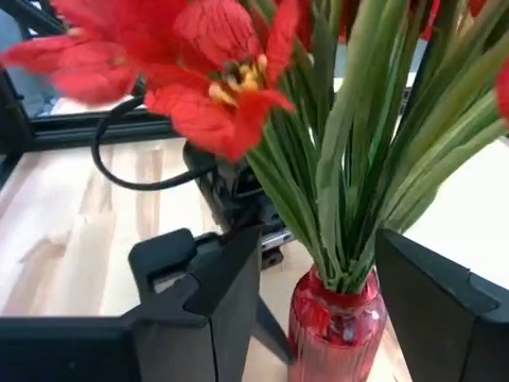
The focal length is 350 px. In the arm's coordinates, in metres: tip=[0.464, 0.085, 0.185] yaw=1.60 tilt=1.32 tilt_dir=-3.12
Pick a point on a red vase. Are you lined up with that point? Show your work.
Red vase: pixel (336, 322)
Spot straight below the gripper: below the picture
Offset right in the picture ~ 0.009 m
Offset up in the picture ~ 0.017 m
Picture right, in the arm's axes = (cos(yaw), sin(yaw)) = (cos(1.60), sin(1.60)) = (-0.029, 1.000)
Picture up, in the arm's axes = (-sin(yaw), cos(yaw)) = (-1.000, -0.029)
Move = offset right * picture right + offset up * picture up = 0.009 * (-0.029, 1.000) + 0.017 * (-1.000, -0.029) = (-0.017, 0.009) m
Target = tip + move = (0.464, 0.085) + (-0.017, 0.009) = (0.447, 0.094) m
Length of the move = sqrt((-0.017)**2 + 0.009**2) = 0.019 m
Lined up (within 0.02 m)? 0.019 < 0.02, so yes
